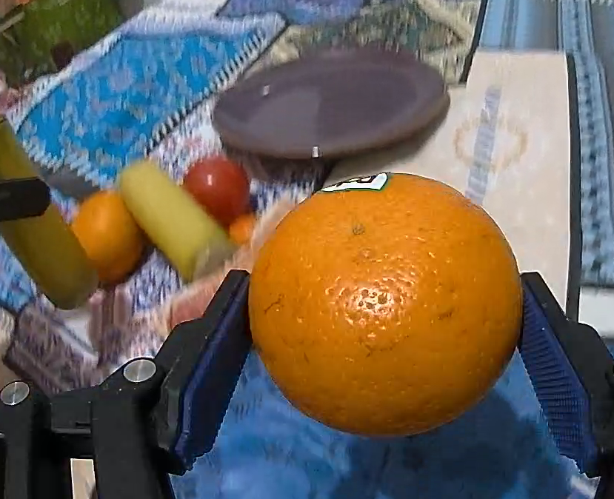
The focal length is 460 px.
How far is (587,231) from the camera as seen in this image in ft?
0.765

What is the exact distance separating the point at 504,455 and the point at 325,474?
0.080 metres

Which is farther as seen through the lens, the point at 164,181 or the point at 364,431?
the point at 164,181

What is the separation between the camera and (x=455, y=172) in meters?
0.291

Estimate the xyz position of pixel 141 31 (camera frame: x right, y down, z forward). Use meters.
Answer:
(-0.247, -0.296, 0.572)

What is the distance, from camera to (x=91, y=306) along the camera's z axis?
0.288 meters

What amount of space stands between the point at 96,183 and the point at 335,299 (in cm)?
35.8

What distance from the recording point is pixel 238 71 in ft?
1.510

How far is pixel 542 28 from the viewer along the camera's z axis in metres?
0.395

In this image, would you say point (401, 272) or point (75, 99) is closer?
point (401, 272)

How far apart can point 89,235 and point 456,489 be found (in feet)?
0.847

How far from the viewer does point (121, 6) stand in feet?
5.048

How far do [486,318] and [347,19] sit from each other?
503 millimetres

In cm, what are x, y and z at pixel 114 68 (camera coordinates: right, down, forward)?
(-23.6, -20.1, 48.0)

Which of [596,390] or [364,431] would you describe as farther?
[364,431]

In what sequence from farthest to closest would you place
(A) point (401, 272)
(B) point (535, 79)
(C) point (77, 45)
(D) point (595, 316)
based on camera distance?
1. (C) point (77, 45)
2. (B) point (535, 79)
3. (D) point (595, 316)
4. (A) point (401, 272)

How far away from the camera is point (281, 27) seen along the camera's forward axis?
1.661 feet

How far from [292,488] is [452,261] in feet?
0.505

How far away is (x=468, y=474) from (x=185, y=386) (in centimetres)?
15.4

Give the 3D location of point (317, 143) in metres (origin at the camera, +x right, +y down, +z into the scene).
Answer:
(0.006, -0.070, 0.299)

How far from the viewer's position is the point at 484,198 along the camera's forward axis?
10.68 inches

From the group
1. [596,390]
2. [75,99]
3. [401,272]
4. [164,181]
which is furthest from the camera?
[75,99]

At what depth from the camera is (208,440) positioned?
0.278ft
